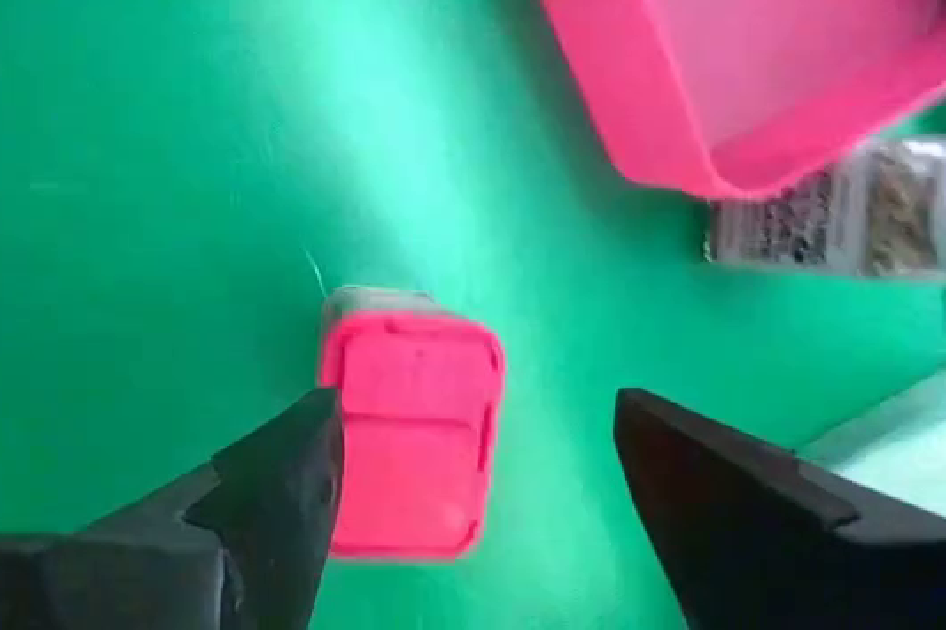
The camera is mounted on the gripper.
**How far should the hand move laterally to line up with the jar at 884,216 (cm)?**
Right 12 cm.

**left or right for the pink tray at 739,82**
Right.

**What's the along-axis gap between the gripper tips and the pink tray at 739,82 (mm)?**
149 mm.

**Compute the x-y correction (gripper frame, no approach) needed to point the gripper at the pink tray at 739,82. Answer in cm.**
Right 11 cm; up 6 cm.

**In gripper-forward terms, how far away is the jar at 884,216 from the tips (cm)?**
7 cm.

